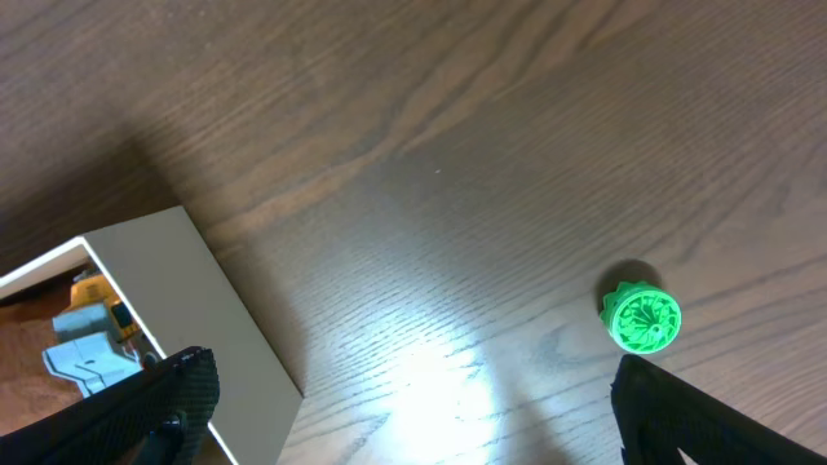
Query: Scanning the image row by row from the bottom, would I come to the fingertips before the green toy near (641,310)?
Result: Yes.
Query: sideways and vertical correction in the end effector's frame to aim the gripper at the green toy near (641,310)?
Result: In gripper coordinates, pointing the fingers straight at the green toy near (641,310) calls for a shift of 169 millimeters to the right and 109 millimeters down.
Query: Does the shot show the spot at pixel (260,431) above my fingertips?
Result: No.
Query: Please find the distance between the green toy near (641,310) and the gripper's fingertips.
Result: Distance from the claw tips to the green toy near (641,310) is estimated at 272 millimeters.
